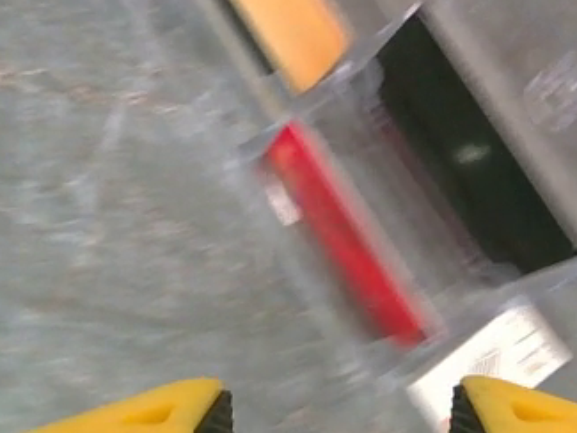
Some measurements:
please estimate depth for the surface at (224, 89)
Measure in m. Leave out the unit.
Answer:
0.297
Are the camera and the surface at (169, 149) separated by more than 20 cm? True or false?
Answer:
True
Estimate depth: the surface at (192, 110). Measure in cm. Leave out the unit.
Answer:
29.7
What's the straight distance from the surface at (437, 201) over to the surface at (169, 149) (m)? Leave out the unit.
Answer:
0.125
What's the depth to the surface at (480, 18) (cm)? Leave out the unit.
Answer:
30.1
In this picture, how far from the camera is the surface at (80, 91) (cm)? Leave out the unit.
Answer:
29.7
